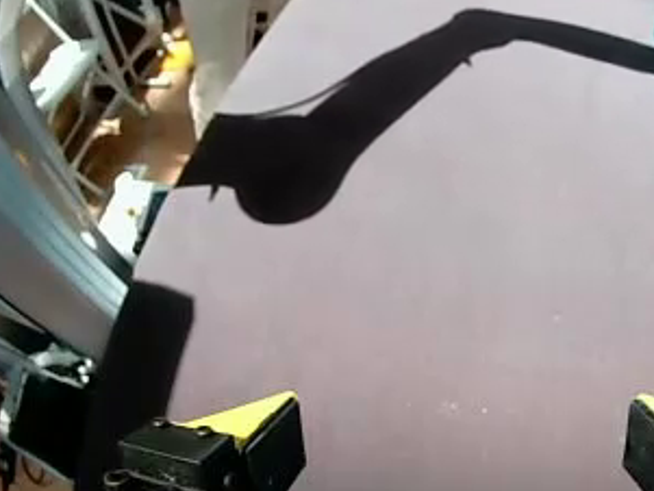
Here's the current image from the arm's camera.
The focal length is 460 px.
Prompt: Taking depth into account, what's the distance between pixel (x=159, y=18) and pixel (x=520, y=131), in millimetres?
Response: 2188

Prompt: what is distance of pixel (x=259, y=263) to the camera
Measure in millimetres.
Response: 457

Prompt: Estimate the distance that separates pixel (x=231, y=387) and pixel (x=331, y=9). Measure in millimetres.
Response: 601

Prompt: Find the depth of pixel (x=329, y=383). Measure in millimetres.
Response: 383

